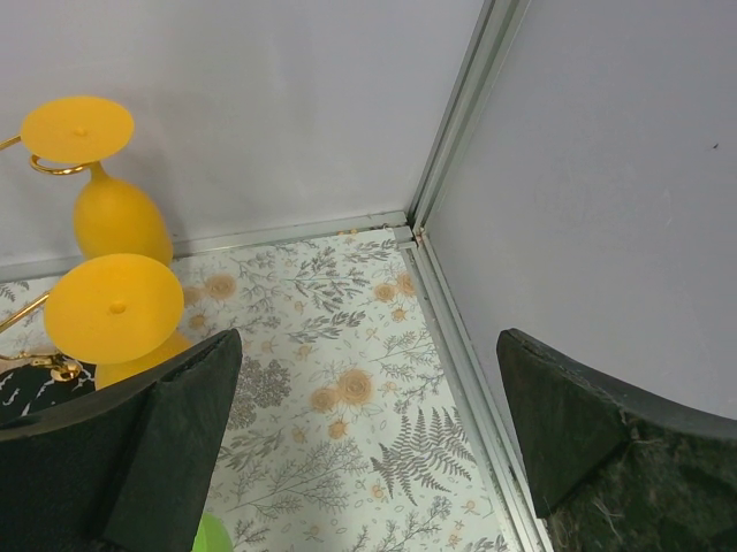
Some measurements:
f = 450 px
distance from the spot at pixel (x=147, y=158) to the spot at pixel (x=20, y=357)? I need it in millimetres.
269

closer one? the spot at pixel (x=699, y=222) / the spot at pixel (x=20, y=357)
spot at pixel (x=699, y=222)

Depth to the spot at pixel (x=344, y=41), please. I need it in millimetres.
444

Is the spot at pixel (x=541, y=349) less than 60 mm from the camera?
nope

